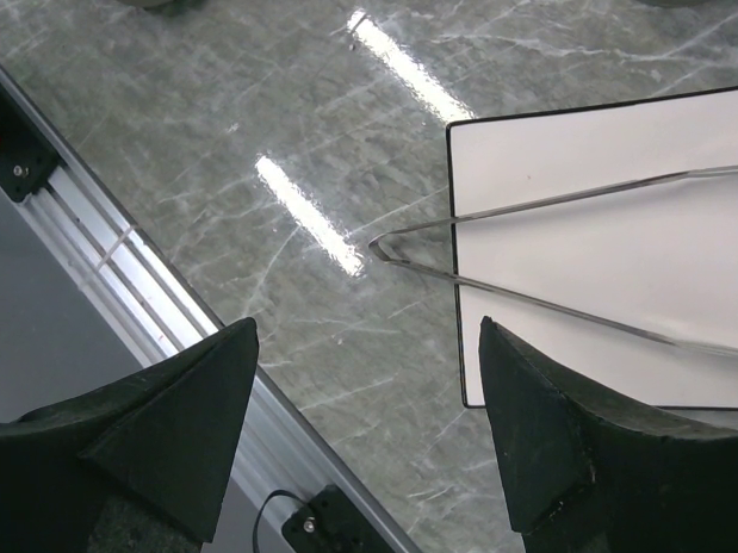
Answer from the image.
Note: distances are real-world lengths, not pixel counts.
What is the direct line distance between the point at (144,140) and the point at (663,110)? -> Roughly 43.5 centimetres.
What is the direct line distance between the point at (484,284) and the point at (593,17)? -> Roughly 21.1 centimetres.
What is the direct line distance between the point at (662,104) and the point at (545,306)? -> Roughly 15.9 centimetres.
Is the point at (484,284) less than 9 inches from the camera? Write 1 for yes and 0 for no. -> 0
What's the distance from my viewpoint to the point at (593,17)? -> Roughly 33.2 centimetres from the viewpoint.
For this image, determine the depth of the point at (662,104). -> It's 30.9 centimetres away.
